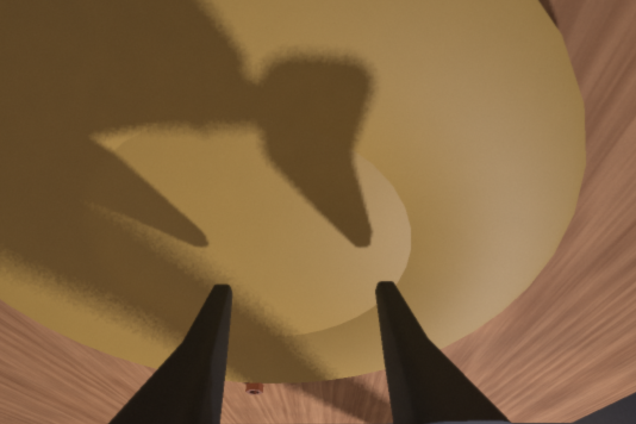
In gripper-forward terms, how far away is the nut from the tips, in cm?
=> 0.9 centimeters
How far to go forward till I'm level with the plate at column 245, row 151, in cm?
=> 1.7 centimeters
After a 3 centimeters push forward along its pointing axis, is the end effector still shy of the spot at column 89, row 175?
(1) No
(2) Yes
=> (1)
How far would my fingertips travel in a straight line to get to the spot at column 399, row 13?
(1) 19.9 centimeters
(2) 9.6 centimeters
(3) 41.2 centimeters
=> (2)
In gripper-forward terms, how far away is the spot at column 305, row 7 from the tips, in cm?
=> 1.0 centimeters
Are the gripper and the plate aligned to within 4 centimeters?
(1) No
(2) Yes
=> (1)
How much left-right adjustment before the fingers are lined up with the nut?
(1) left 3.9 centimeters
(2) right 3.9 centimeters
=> (1)
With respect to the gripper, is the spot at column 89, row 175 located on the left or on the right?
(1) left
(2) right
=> (1)
